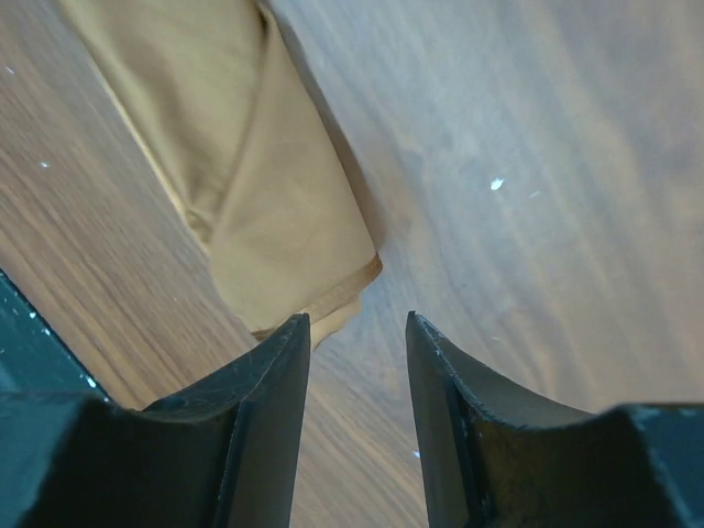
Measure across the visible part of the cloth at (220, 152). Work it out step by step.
Actual size ≈ 8.3 cm
Edge pixels: (163, 184), (312, 102)
Apparent size = √((312 − 163)² + (184 − 102)²) = 170 px
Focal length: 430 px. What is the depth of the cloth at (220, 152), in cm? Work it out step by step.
Depth = focal length × actual size ÷ apparent size = 430 × 8.3 ÷ 170 = 21.0 cm
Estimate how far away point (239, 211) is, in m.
0.195
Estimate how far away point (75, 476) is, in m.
0.034
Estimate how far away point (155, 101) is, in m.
0.195
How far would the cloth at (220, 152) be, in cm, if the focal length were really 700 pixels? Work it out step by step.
Depth = focal length × actual size ÷ apparent size = 700 × 8.3 ÷ 170 = 34.2 cm
